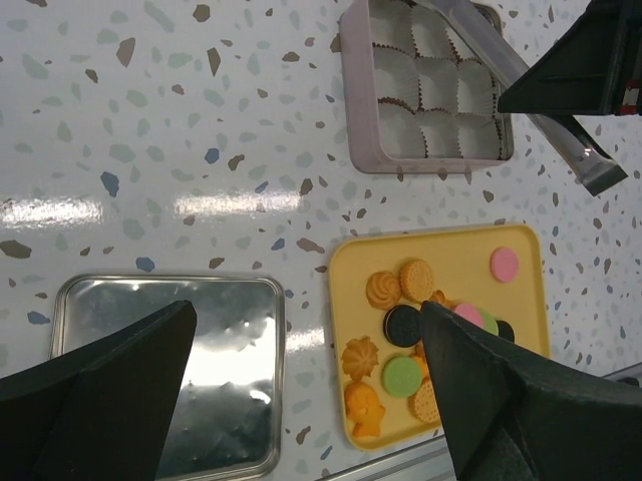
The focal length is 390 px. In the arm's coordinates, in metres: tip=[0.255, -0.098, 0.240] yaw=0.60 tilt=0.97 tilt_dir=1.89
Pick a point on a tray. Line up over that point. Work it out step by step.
Tray: pixel (457, 255)
Spot straight below the gripper: (219, 287)
Gap right in the image ≈ 0.278 m
Gap up in the image ≈ 0.036 m
Image right, in the arm's axes = (cos(yaw), sin(yaw)) = (cos(0.60), sin(0.60)) = (0.825, 0.565)
Image up, in the arm's axes = (-sin(yaw), cos(yaw)) = (-0.565, 0.825)
Move = gap right · image right + gap up · image up = 0.278 · (0.825, 0.565) + 0.036 · (-0.565, 0.825) = (0.209, 0.187) m
New position = tip + move = (0.255, -0.098) + (0.209, 0.187) = (0.464, 0.089) m
Distance to move = √(0.209² + 0.187²) = 0.280 m
Lined up to begin with (within 0.02 m)? 0.280 ≥ 0.02, so no
